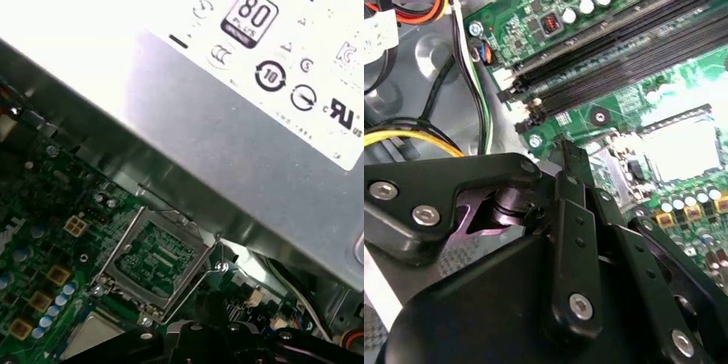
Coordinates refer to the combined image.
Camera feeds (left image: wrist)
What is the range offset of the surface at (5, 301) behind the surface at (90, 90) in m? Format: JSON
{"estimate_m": 0.126}
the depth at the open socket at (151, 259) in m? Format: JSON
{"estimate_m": 0.195}
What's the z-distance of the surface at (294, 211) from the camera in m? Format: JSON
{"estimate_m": 0.059}
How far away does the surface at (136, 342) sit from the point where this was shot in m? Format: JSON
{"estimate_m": 0.091}
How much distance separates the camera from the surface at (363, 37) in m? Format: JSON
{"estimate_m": 0.065}
